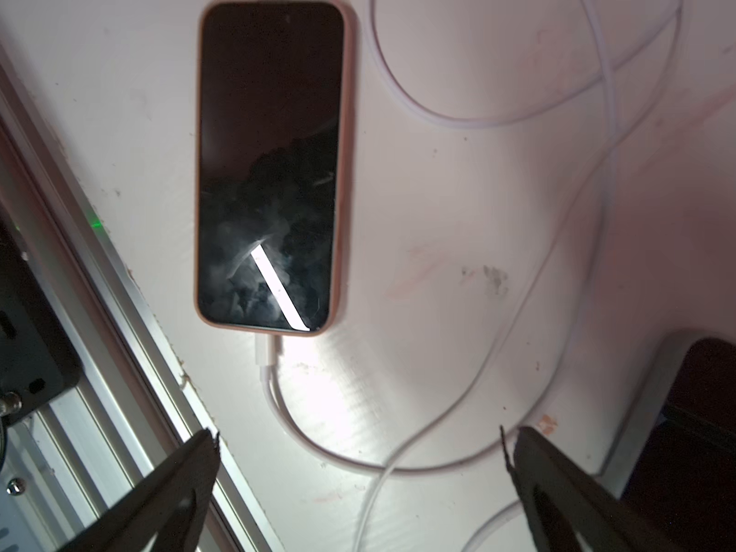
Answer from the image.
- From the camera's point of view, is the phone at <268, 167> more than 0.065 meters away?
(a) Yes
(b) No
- (a) Yes
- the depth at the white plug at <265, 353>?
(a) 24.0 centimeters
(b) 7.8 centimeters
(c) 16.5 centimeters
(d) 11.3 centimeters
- (c) 16.5 centimeters
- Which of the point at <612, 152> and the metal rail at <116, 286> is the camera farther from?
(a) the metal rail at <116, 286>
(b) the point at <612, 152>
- (a) the metal rail at <116, 286>
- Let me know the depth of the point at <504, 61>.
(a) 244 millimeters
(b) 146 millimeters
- (b) 146 millimeters
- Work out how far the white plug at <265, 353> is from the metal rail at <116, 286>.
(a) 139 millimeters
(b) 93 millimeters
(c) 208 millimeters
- (b) 93 millimeters
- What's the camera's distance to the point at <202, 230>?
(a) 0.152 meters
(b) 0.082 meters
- (a) 0.152 meters
